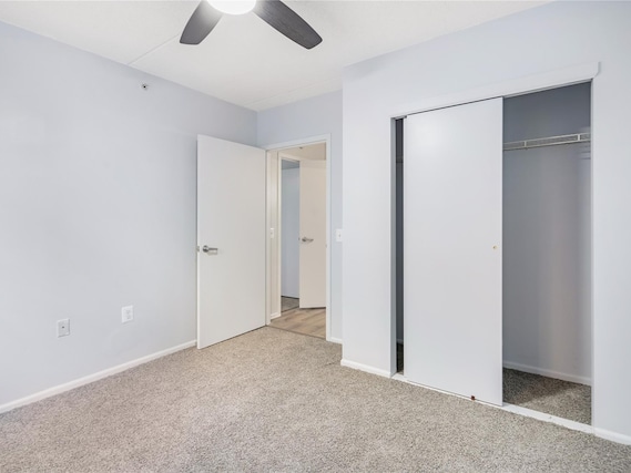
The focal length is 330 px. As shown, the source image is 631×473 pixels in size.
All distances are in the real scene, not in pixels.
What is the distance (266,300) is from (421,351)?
6.47 ft

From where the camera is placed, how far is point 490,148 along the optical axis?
2035 millimetres

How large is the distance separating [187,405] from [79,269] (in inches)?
49.6

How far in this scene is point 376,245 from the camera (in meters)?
2.50

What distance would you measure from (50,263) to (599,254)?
3.33 meters

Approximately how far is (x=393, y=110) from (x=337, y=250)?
138 centimetres

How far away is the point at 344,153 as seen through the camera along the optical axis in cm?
264

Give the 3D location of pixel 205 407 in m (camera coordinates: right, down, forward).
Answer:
(-0.69, 1.08, 2.13)

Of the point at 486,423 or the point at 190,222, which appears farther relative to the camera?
the point at 190,222

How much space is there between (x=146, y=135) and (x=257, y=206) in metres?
1.24

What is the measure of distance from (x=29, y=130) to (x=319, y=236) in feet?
10.5

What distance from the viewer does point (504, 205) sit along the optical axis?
2.62 metres

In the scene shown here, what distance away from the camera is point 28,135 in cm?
220

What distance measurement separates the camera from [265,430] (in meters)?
1.88

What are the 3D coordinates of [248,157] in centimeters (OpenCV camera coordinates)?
(-69, -82, 352)

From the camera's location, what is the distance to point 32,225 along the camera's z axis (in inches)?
87.5

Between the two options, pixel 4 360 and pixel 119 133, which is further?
pixel 119 133

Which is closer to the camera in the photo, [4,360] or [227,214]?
[4,360]

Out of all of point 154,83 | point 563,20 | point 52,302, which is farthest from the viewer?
point 154,83

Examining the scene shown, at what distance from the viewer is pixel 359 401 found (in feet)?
7.08

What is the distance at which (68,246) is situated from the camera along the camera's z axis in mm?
2387

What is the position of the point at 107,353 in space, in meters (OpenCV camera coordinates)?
(-1.60, 0.90, 2.61)

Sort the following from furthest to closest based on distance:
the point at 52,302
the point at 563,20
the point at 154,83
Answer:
the point at 154,83
the point at 52,302
the point at 563,20
